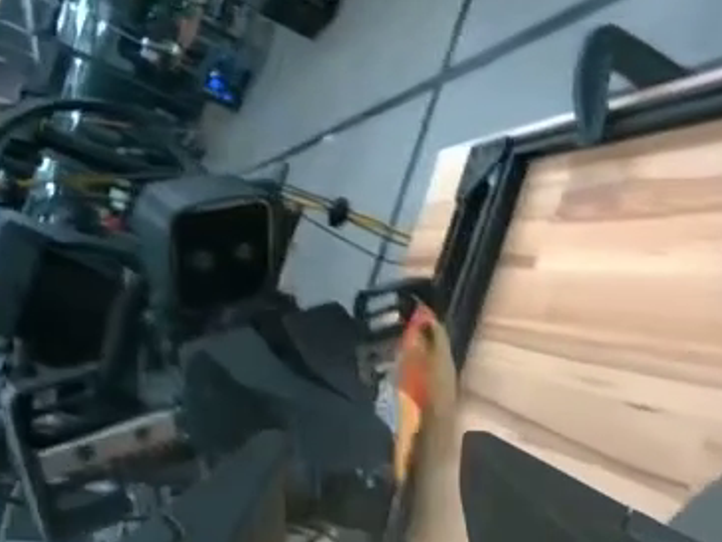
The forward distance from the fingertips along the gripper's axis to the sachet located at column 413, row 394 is 5.3 cm.
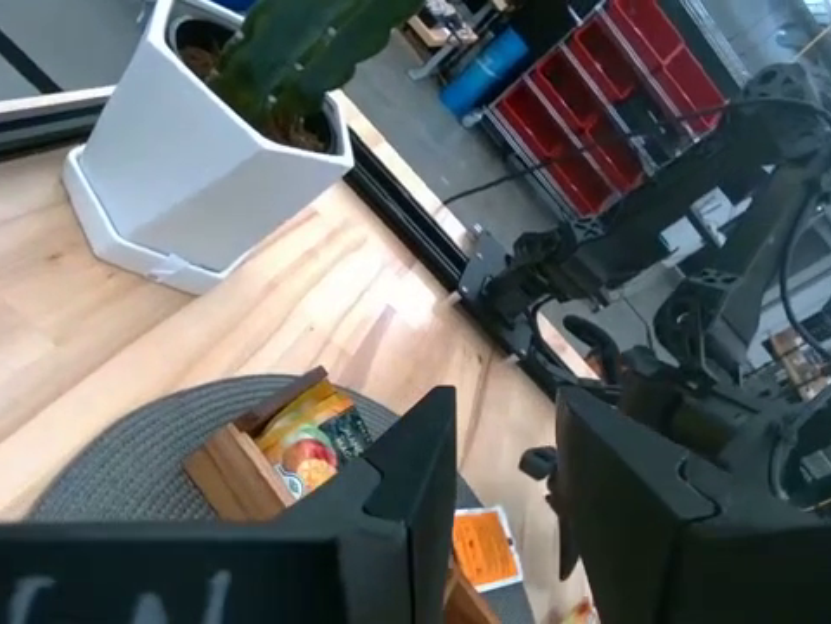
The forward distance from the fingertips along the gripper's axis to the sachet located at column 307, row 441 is 17.9 cm.
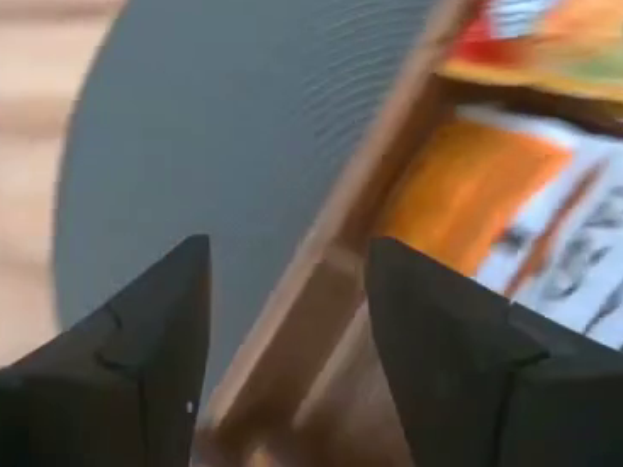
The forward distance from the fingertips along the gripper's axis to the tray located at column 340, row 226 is 7.2 cm.
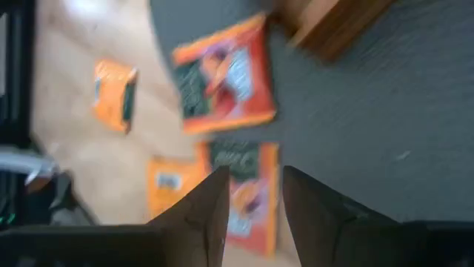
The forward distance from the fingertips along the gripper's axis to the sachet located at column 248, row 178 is 4.9 cm.
